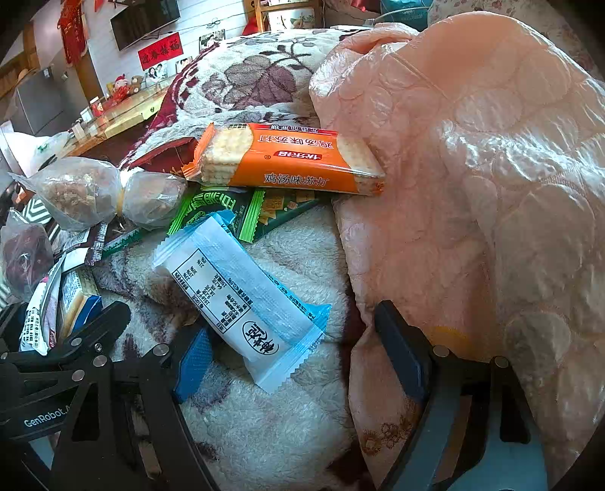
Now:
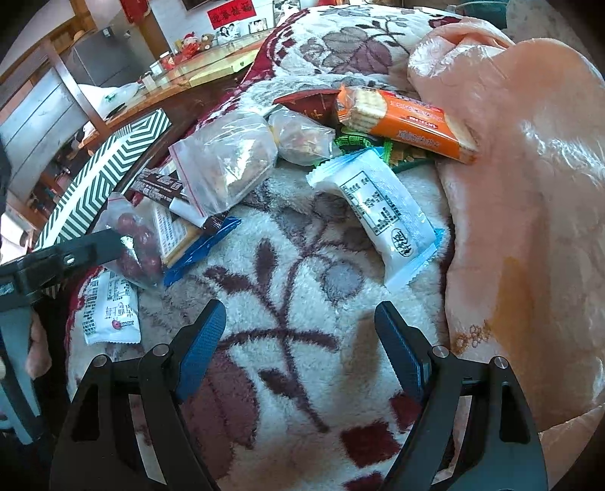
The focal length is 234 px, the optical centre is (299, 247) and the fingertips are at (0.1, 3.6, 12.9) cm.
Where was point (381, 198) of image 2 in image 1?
[224, 282]
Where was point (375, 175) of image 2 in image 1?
[214, 252]
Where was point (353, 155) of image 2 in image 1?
[192, 227]
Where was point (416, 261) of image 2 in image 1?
[293, 353]
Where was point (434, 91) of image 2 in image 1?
[331, 111]
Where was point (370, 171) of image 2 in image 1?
[208, 248]
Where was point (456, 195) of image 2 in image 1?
[355, 245]
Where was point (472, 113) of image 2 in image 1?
[376, 126]
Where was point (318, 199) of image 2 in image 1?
[172, 285]
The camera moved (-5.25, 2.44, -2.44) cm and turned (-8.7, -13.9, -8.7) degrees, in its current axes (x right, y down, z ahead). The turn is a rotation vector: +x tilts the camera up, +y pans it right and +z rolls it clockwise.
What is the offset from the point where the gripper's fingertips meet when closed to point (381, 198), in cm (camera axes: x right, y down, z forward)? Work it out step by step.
Same point in image 1: (224, 282)
Lens distortion: too large to triangulate
Estimated depth ~ 11.6 cm
Right of the camera ~ 4.4 cm
Down from the camera ~ -2.6 cm
Offset = (right, down, depth) - fingertips = (4.4, -2.6, 11.6) - (0.1, 3.6, 12.9) = (4.3, -6.2, -1.3) cm
Would closing now pinch that exact spot? no
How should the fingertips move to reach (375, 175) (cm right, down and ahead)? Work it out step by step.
Same point in image 1: (214, 252)
Lens distortion: too large to triangulate
Estimated depth ~ 11.6 cm
Right of the camera ~ 4.1 cm
Down from the camera ~ -3.8 cm
Offset = (right, down, depth) - fingertips = (4.1, -3.8, 11.6) - (0.1, 3.6, 12.9) = (4.0, -7.4, -1.3) cm
Would closing now pinch that exact spot? no
